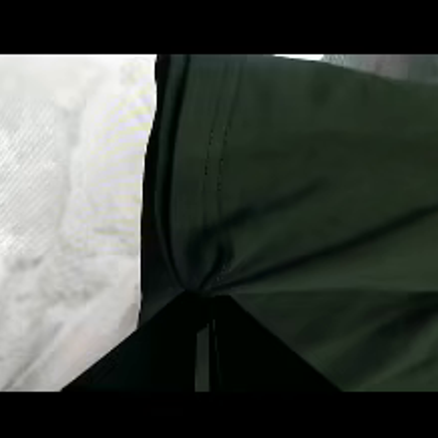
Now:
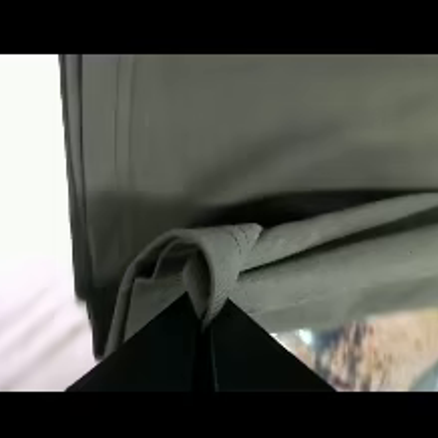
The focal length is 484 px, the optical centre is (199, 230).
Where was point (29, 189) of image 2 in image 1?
out of view
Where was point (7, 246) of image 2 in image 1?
out of view
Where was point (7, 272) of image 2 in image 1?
out of view
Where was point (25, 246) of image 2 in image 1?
out of view
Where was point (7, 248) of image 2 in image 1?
out of view
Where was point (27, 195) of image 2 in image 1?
out of view
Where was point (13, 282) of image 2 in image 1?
out of view
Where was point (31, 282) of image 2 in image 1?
out of view
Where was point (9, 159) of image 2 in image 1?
out of view
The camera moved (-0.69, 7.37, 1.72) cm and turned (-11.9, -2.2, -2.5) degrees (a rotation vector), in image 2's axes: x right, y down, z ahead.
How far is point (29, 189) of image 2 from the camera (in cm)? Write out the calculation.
In image 1: out of view, so can't triangulate
Depth ≈ 21.4 cm
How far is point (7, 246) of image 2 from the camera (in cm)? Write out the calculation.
In image 1: out of view, so can't triangulate
Depth ≈ 22.3 cm
